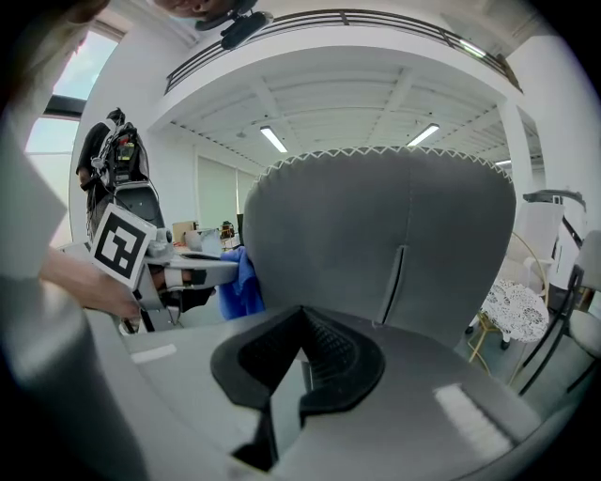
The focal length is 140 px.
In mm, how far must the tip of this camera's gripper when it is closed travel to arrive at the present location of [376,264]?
84

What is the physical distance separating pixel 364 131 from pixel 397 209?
12.454 feet

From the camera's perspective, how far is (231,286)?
0.644ft

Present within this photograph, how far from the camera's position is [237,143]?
121.12 inches

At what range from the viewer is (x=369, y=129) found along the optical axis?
8.400 ft

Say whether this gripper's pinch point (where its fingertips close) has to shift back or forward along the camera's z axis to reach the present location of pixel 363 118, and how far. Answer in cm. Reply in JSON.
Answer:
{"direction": "forward", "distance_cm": 208.9}

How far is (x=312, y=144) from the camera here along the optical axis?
3.498 meters

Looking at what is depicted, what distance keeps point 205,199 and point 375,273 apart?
398.2 cm

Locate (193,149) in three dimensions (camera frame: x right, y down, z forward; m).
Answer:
(-2.420, -1.984, 2.414)

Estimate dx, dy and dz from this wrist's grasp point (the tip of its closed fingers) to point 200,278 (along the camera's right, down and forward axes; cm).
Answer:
(-11.6, -0.5, 4.1)

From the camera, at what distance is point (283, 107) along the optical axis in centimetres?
192.0

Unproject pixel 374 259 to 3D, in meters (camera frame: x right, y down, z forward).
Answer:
(0.067, 0.020, 0.124)

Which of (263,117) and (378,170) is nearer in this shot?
(378,170)

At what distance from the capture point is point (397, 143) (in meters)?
2.964

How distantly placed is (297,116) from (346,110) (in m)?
0.880

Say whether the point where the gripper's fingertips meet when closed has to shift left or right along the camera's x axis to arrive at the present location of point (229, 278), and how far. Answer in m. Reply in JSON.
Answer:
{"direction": "left", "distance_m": 0.097}

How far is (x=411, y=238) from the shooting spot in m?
0.106

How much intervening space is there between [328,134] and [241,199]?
333.4cm

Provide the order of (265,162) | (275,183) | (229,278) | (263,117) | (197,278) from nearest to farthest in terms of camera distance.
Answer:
(275,183), (197,278), (229,278), (263,117), (265,162)

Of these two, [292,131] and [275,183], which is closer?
[275,183]

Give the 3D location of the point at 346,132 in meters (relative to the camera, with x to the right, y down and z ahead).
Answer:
(1.046, -2.492, 2.824)

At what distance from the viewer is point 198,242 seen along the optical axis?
7.566 ft

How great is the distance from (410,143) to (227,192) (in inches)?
194.29

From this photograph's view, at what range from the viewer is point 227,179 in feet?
12.402

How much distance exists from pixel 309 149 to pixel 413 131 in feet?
9.241

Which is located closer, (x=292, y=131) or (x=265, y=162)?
(x=292, y=131)

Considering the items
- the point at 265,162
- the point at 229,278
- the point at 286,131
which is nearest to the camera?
the point at 229,278
